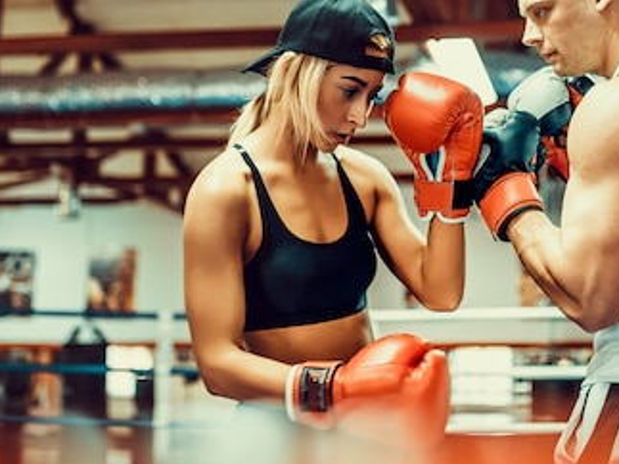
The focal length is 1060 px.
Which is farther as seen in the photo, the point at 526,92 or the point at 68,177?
the point at 68,177

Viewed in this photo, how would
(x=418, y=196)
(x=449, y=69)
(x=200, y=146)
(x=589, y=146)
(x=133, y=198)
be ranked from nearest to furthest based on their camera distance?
1. (x=589, y=146)
2. (x=418, y=196)
3. (x=449, y=69)
4. (x=200, y=146)
5. (x=133, y=198)

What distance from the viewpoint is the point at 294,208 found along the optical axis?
5.80 ft

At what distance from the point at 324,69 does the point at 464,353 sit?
10402 mm

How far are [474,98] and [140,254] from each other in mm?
11908

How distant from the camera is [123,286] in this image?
1339 centimetres

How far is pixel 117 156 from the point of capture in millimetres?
12377

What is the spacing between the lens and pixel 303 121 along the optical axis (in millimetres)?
1768

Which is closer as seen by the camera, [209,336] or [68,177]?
[209,336]

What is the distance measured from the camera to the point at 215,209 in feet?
5.48

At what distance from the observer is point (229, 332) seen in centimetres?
166

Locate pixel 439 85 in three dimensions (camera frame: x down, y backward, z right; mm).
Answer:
(-252, -1795, 224)

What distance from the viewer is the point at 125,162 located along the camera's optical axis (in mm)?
12484

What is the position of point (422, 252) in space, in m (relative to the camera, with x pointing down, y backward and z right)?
(0.04, -1.90, 0.20)

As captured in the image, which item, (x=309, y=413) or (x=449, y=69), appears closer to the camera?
(x=309, y=413)

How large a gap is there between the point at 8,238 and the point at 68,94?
6496 millimetres

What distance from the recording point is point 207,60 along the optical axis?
9.70 meters

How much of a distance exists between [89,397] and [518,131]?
10.7 m

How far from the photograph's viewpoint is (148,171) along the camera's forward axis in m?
11.7

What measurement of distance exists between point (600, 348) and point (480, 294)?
1085 cm

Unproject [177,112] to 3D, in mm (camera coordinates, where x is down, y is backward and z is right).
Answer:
(-859, -7631, -941)

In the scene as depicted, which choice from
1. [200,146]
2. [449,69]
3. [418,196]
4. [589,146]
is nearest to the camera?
[589,146]

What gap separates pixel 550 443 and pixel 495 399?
7037 mm
